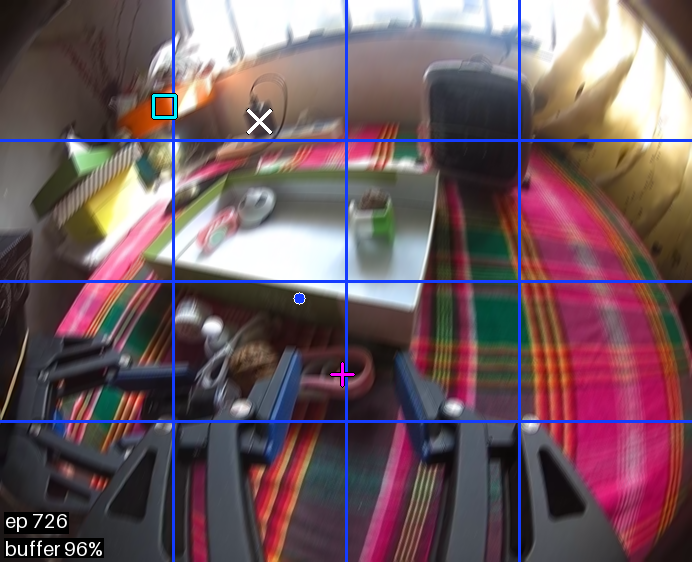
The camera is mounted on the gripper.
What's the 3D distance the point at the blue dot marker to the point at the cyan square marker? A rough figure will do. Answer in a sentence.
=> The point at the cyan square marker lies at a distance from the point at the blue dot marker of about 23 inches.
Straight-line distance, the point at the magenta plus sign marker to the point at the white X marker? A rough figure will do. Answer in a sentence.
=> The Euclidean distance from the point at the magenta plus sign marker to the point at the white X marker measures 19 inches.
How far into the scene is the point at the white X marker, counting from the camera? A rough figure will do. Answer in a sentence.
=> From the viewpoint of this photo, the point at the white X marker is 16 inches away.
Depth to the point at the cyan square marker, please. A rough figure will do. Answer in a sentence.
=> Looking through the camera, the point at the cyan square marker is about 14 inches away.
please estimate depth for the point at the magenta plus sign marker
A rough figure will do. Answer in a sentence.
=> Along the camera's viewing axis, the point at the magenta plus sign marker is 5 inches out.
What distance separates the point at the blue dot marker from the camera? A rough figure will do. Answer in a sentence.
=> From the viewpoint of this photo, the point at the blue dot marker is 5 inches away.
